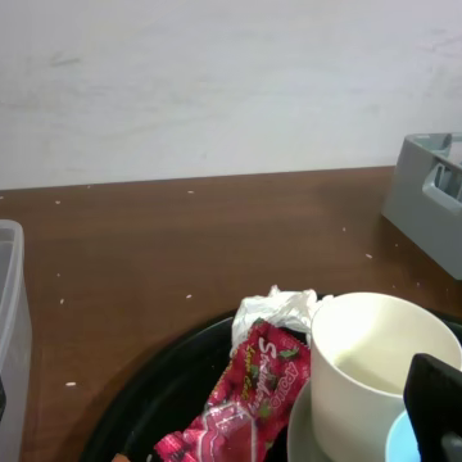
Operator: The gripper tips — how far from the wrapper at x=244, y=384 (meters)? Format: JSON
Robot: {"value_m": 0.199}
